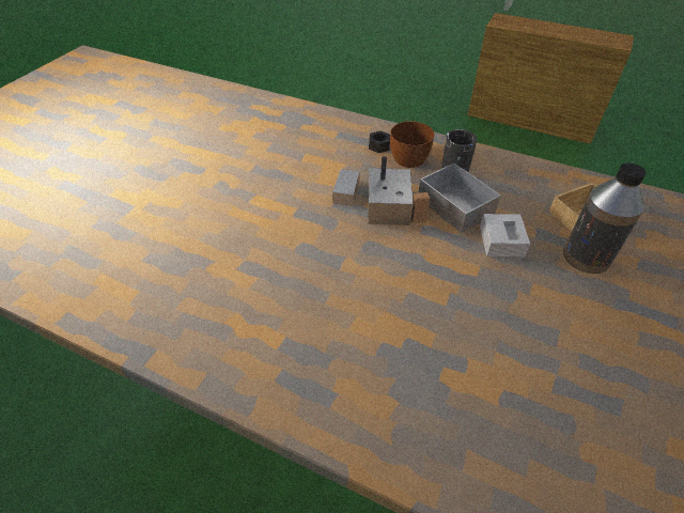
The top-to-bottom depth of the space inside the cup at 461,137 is 65 millimetres.
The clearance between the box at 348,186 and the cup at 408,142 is 81 millimetres.
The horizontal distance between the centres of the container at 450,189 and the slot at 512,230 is 109 millimetres.
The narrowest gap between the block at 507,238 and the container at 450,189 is 7 millimetres.
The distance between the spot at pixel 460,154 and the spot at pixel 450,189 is 60 millimetres.
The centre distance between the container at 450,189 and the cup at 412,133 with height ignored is 146 millimetres.
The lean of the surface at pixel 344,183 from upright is 90°.
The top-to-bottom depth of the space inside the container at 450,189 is 38 millimetres.
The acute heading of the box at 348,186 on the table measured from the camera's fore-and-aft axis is 12°.
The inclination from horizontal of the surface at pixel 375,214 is 90°.
